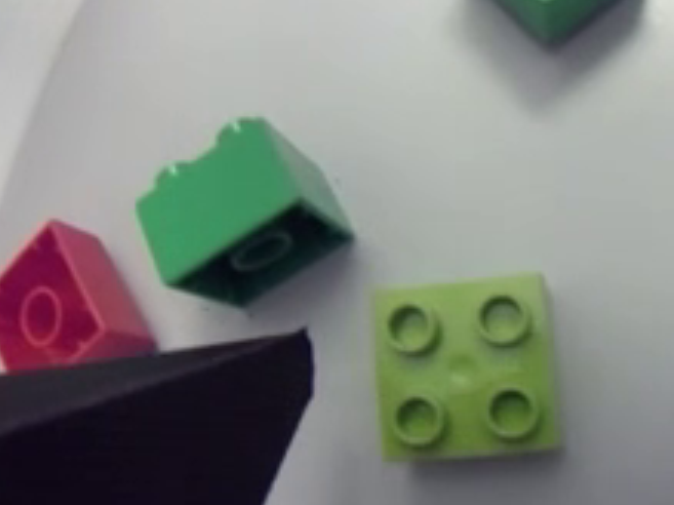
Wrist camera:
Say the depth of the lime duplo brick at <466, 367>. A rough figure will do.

Approx. 118mm

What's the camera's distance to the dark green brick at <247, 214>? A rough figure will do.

Approx. 125mm

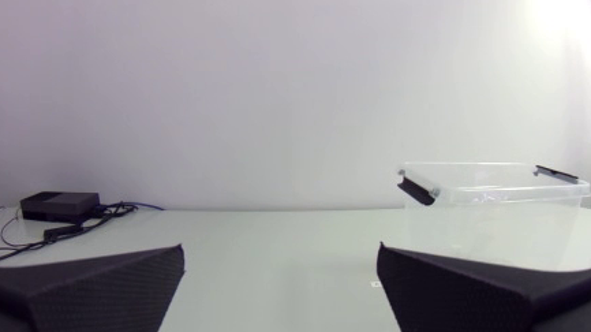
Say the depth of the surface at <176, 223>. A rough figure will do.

Approx. 694mm

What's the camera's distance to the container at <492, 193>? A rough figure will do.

Approx. 286mm

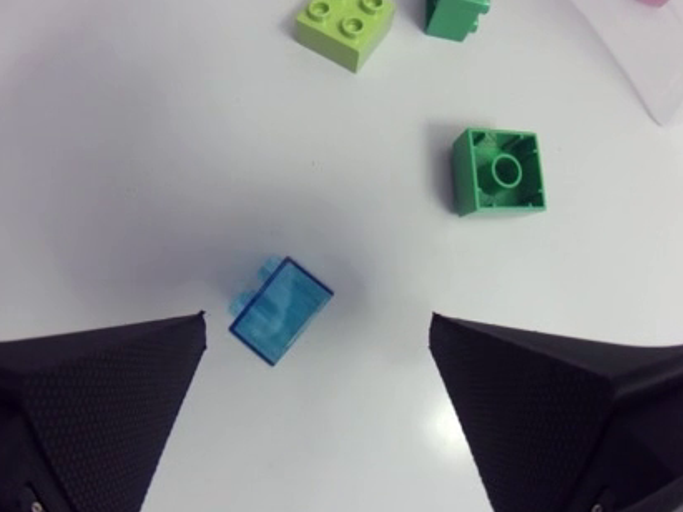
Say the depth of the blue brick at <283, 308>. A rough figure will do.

Approx. 118mm

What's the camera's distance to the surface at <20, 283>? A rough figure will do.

Approx. 140mm

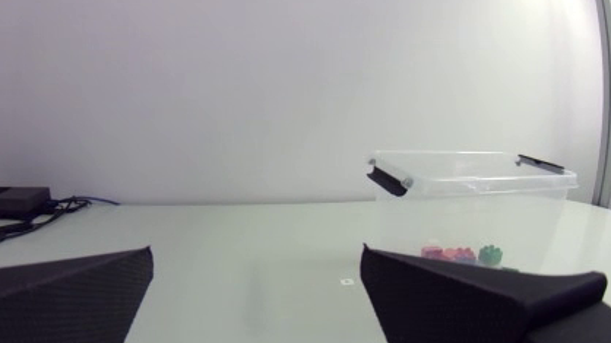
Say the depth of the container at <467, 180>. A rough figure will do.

Approx. 310mm

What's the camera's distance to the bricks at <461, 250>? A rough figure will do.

Approx. 343mm

